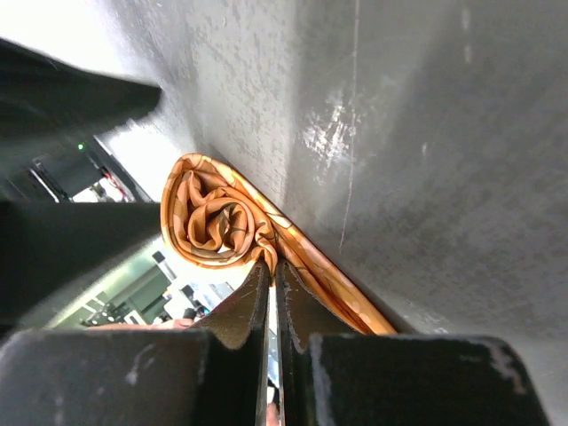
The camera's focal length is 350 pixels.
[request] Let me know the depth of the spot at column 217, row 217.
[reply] ~13.9 centimeters
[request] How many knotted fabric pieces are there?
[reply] One
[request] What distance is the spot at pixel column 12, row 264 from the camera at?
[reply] ~14.7 centimeters
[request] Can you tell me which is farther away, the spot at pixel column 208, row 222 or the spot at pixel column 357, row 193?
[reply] the spot at pixel column 208, row 222
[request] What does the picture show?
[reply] A close-up of dark gripper jaws pinching a knotted tan-orange fabric band against a scuffed grey surface, with a blurry, cluttered room behind.
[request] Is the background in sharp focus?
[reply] No, it's blurry
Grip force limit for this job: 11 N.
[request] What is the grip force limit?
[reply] 11 N
